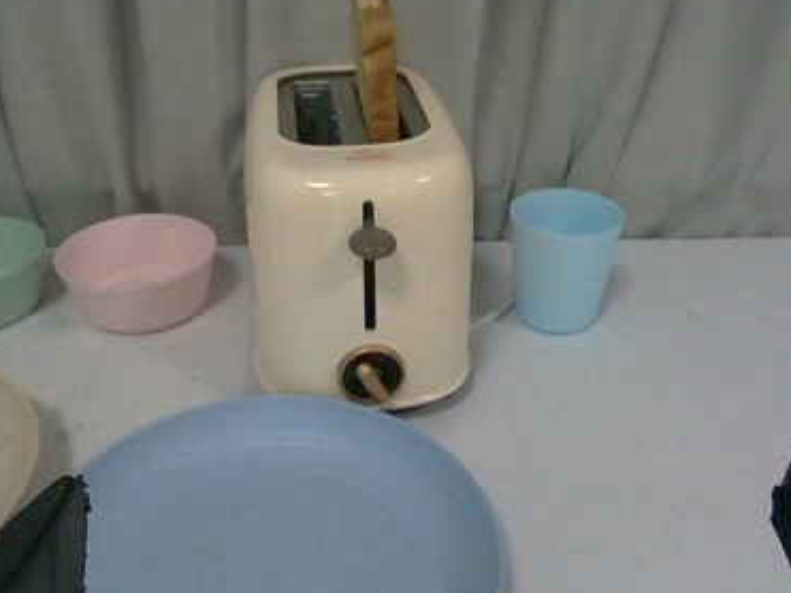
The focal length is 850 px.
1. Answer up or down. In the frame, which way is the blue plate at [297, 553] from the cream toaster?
down
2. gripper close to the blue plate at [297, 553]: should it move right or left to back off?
right
